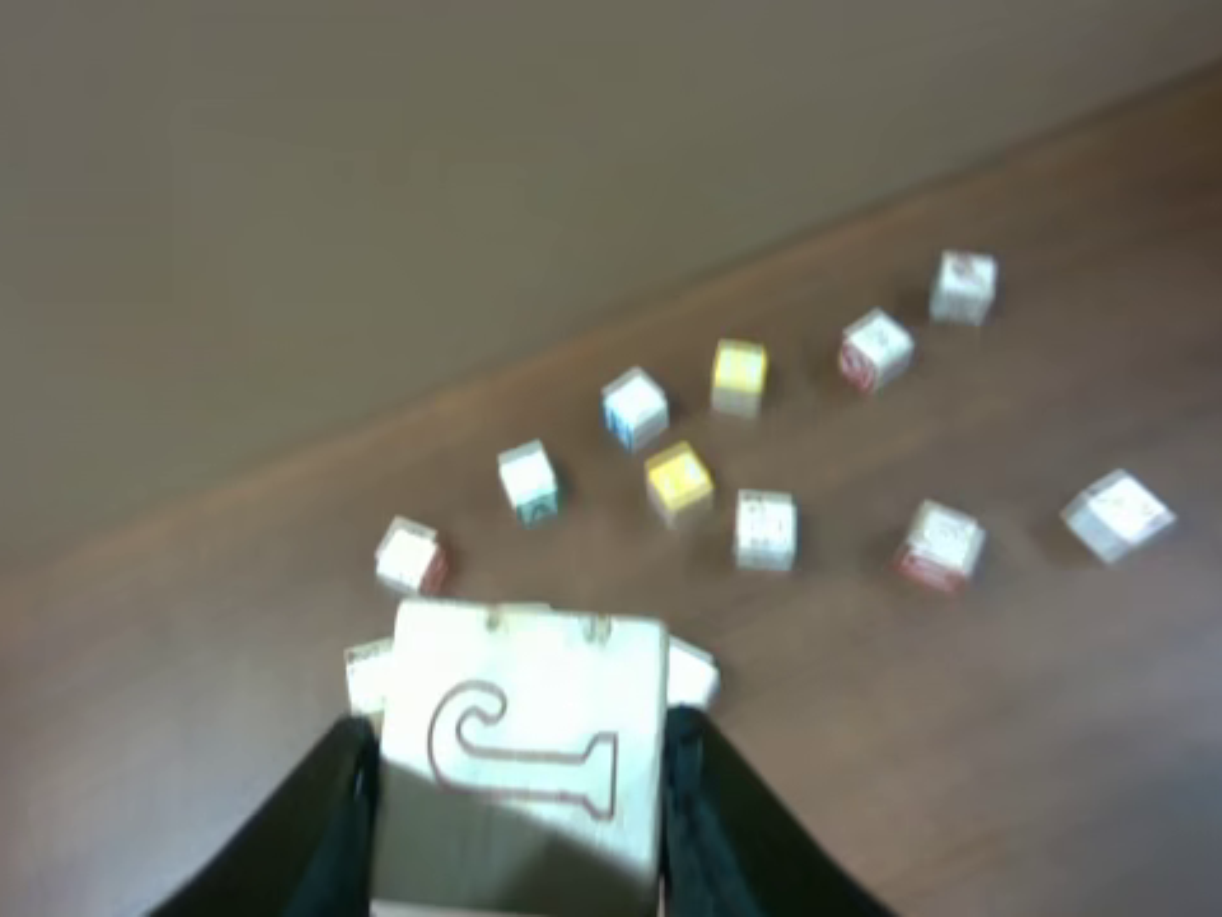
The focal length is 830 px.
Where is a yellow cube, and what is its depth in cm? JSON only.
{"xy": [678, 475], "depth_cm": 48.9}
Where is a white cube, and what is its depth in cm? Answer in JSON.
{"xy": [1118, 518], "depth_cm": 43.3}
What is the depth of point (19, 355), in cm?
43.6
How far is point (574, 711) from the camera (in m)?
0.085
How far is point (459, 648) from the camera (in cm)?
8.8
